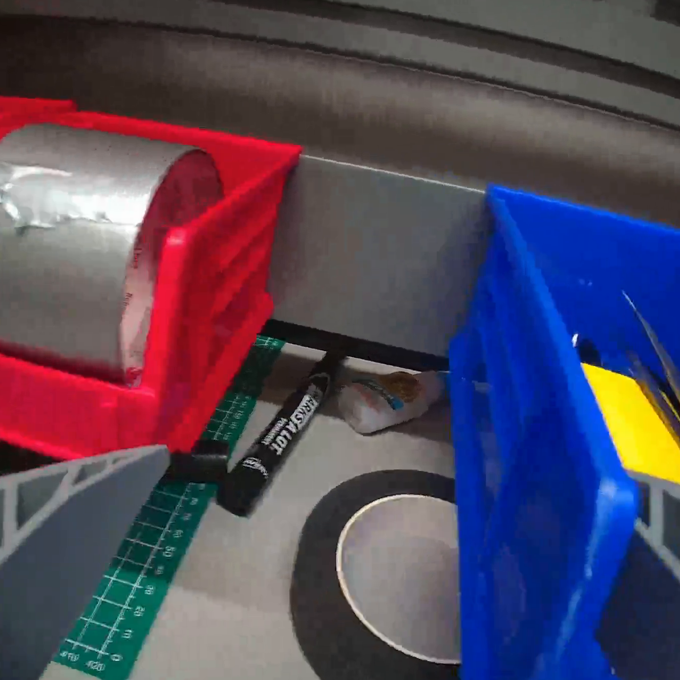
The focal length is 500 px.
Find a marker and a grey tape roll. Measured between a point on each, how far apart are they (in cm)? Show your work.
Marker: at (246, 481), depth ~ 23.6 cm
Grey tape roll: at (64, 216), depth ~ 11.3 cm
Offset in the image plane ~ 10.5 cm
Depth offset = 23.6 - 11.3 = 12.3 cm
Total distance = sqrt(offset in the image plane**2 + depth offset**2) = sqrt(10.5**2 + 12.3**2) = 16.2 cm
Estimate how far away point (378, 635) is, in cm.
16.9
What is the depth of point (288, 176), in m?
0.216
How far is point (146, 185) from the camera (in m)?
0.118
